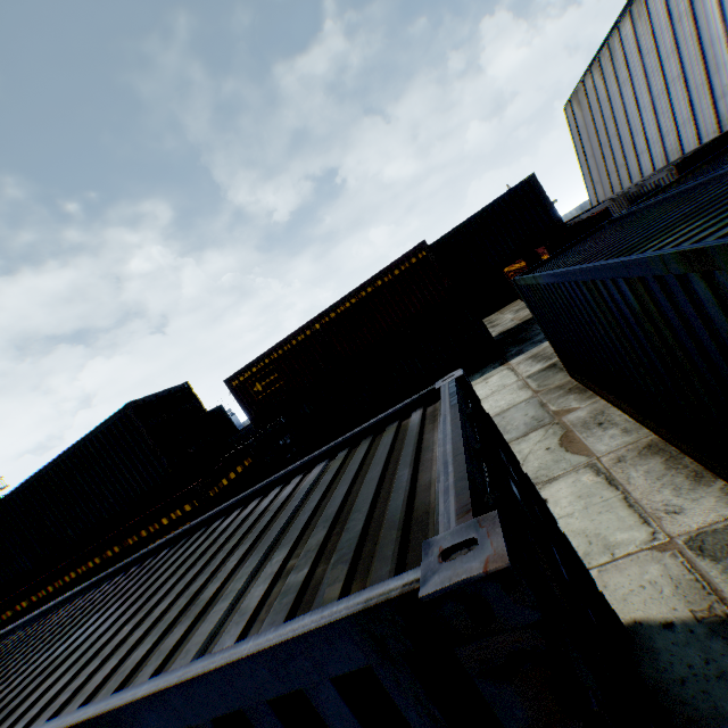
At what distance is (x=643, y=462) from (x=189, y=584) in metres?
6.05

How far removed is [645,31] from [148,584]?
31628mm

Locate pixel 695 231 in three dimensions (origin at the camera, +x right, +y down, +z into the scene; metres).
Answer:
(3.13, -1.25, 3.44)

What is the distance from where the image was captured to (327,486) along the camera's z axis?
2971 mm

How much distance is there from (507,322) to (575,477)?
57.2 feet

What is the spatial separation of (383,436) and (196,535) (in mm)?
2658

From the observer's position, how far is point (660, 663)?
10.3 ft

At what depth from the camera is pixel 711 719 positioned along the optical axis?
2.69 meters

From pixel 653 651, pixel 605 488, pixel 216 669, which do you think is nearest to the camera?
pixel 216 669

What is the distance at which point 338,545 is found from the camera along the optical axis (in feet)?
6.28

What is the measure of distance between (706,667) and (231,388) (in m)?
18.8

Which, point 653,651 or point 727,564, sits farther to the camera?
point 727,564

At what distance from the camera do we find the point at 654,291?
3.43 metres

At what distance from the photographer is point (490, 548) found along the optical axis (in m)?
1.07

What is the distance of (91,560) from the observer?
10766mm

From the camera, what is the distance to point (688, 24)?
682 inches

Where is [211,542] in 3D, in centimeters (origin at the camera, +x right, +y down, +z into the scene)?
(-149, 173, 354)

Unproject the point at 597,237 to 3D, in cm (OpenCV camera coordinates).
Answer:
(496, -269, 772)

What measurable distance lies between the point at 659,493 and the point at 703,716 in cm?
257

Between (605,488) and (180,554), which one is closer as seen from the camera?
(180,554)

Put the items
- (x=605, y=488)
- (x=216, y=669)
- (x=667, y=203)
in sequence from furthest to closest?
(x=667, y=203) → (x=605, y=488) → (x=216, y=669)

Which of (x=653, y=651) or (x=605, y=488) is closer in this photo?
(x=653, y=651)

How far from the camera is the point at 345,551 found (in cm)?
182
